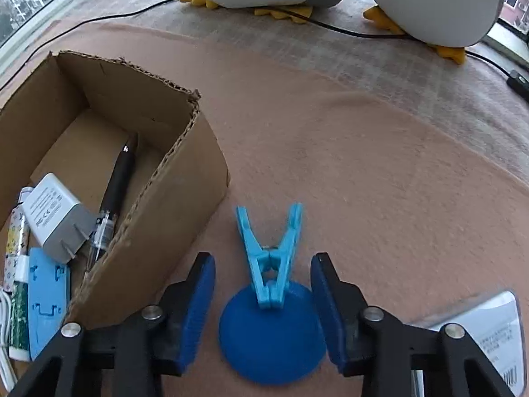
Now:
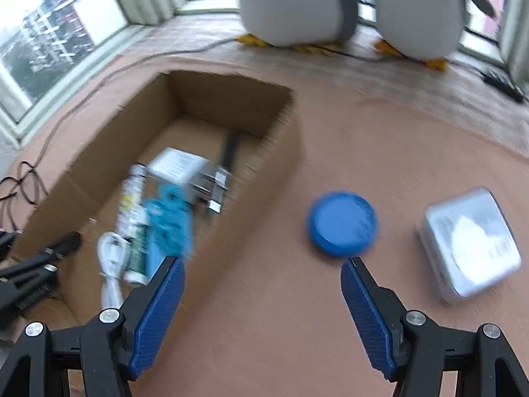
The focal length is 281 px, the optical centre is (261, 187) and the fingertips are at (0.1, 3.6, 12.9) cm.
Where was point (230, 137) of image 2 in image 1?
[127, 156]
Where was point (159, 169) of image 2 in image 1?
[29, 212]
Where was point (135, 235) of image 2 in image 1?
[14, 296]
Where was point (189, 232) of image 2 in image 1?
[64, 304]
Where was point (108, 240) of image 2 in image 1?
out of view
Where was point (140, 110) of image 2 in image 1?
[27, 109]
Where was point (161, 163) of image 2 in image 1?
[31, 202]
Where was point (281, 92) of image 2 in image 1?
[176, 94]
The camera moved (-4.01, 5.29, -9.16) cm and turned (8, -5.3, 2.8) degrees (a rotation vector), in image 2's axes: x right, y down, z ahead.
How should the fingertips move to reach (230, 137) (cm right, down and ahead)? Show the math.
Match in image 1: (127, 156)
Lens distortion: too large to triangulate
Estimated depth: about 25.4 cm
Right of the camera = (x - centre x) * depth / focal length = (230 - 261) * 25.4 / 281 = -2.8 cm
Down from the camera = (y - centre y) * depth / focal length = (137 - 187) * 25.4 / 281 = -4.5 cm
Offset = (right, down, depth) - fingertips = (-2.8, -4.5, 25.4) - (0.1, 3.6, 12.9) = (-2.9, -8.1, 12.5) cm
Would the fingertips close on that exact spot? no
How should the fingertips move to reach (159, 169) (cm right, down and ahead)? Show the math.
Match in image 1: (29, 212)
Lens distortion: too large to triangulate
Estimated depth: about 22.6 cm
Right of the camera: about -8.7 cm
Down from the camera: about -1.5 cm
Offset = (right, down, depth) - fingertips = (-8.7, -1.5, 22.6) - (0.1, 3.6, 12.9) = (-8.8, -5.1, 9.7) cm
Would the fingertips close on that exact spot? no
